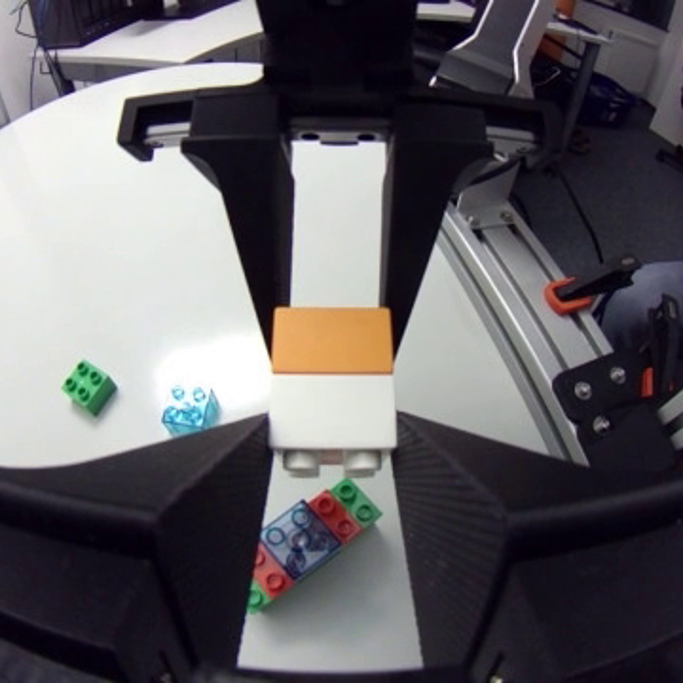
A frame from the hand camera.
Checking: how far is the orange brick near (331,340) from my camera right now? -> Roughly 11.2cm.
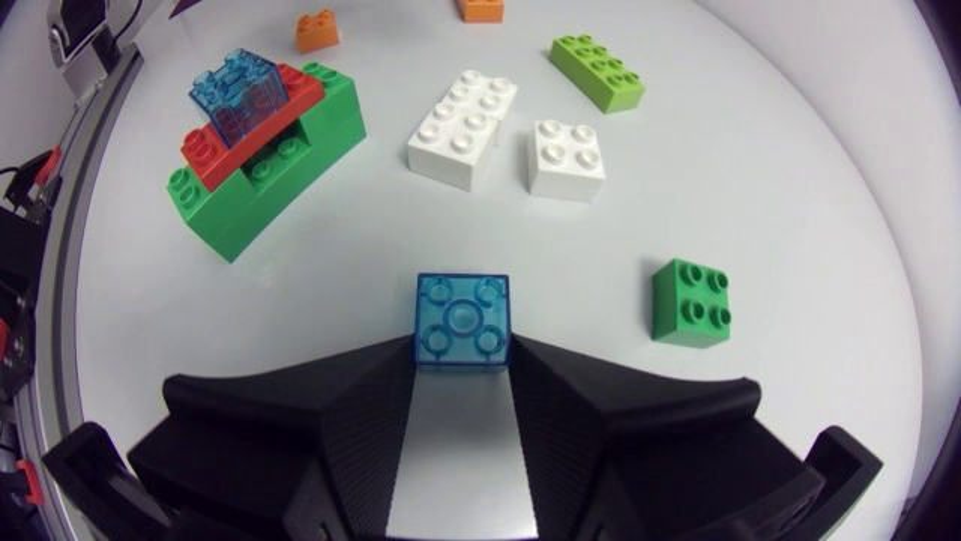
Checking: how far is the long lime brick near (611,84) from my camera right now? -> Roughly 17.4cm.
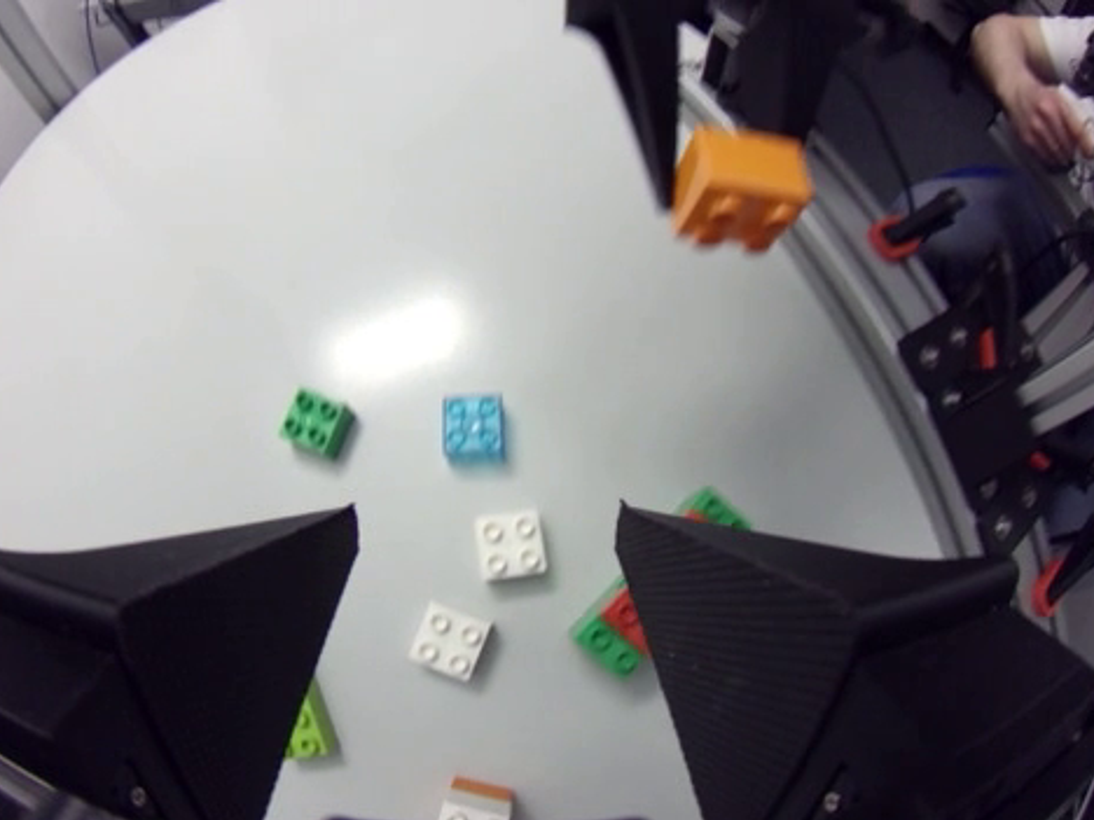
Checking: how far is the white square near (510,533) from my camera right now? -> Roughly 25.0cm.
